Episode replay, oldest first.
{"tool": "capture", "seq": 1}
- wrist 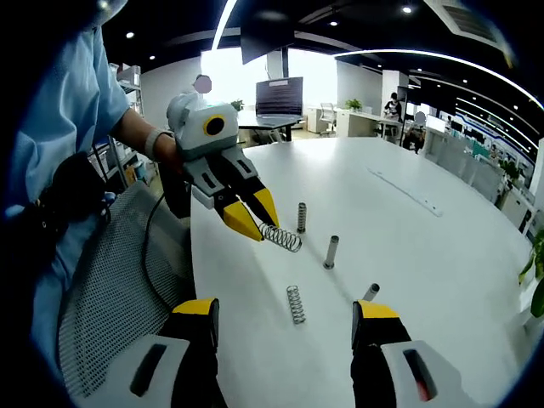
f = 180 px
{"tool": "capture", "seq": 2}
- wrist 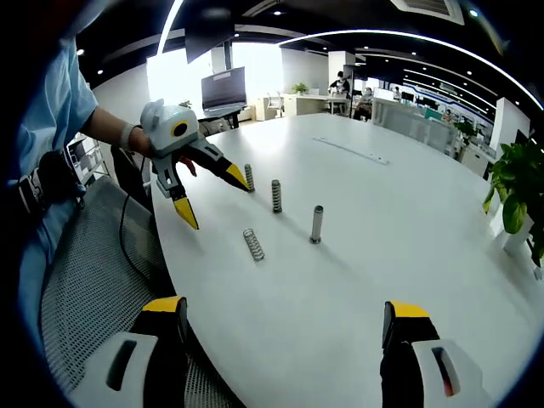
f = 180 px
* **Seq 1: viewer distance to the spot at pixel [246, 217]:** 18 centimeters
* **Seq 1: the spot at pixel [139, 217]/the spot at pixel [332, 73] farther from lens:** the spot at pixel [332, 73]
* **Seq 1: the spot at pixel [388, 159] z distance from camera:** 68 centimeters
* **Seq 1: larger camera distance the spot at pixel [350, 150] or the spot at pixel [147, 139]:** the spot at pixel [350, 150]
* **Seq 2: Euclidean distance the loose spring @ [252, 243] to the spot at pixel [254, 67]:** 484 centimeters
